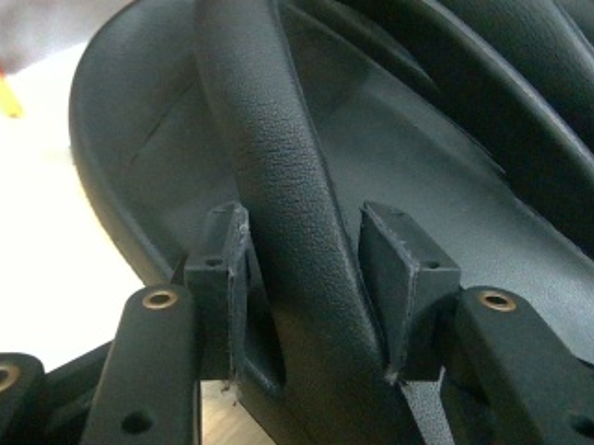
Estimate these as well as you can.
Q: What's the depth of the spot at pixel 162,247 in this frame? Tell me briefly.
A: About 125 mm from the camera.
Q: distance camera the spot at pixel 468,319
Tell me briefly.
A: About 71 mm from the camera.
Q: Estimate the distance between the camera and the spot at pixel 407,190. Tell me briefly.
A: That's 163 mm.
